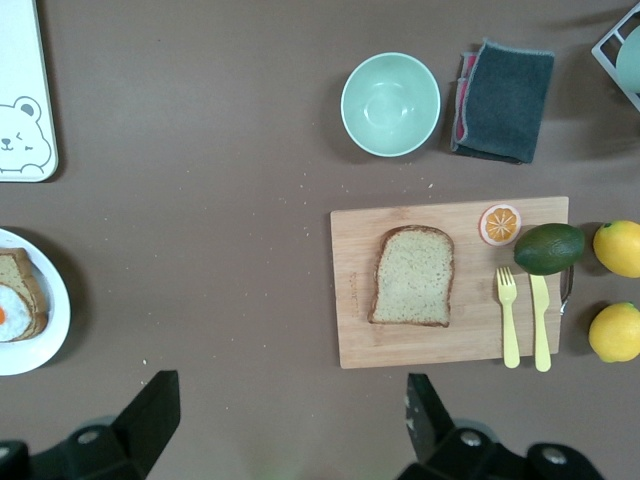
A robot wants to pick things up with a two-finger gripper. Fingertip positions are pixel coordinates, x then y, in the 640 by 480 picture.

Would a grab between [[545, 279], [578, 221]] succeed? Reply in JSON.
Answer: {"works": true}

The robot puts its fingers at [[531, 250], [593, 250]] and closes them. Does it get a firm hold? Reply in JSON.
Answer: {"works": false, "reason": "finger_hits_object"}

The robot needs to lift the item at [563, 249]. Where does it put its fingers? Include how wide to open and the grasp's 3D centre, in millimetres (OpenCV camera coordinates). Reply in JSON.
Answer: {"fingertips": [[528, 278], [561, 216]], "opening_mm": 90, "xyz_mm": [294, 8, 508]}

